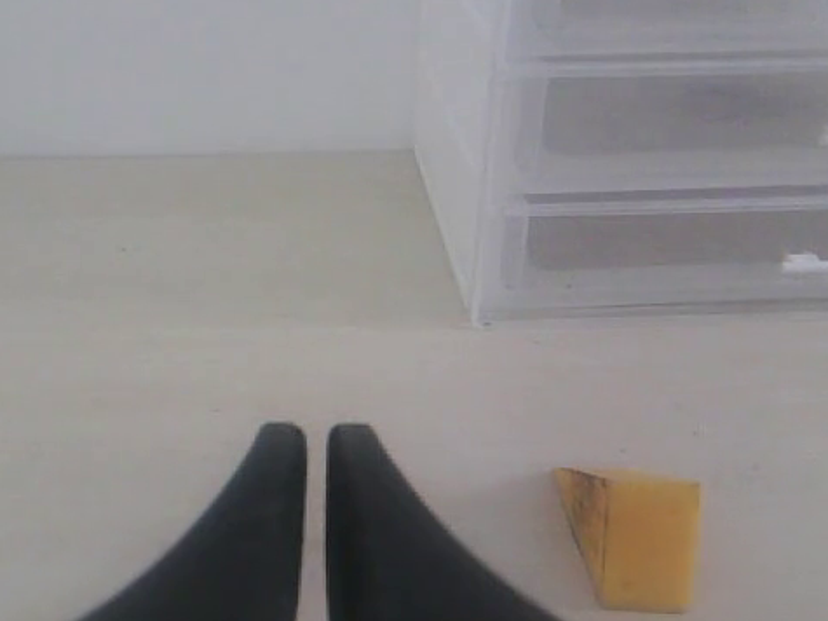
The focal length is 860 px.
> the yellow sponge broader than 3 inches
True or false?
false
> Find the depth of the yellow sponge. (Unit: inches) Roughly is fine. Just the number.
13
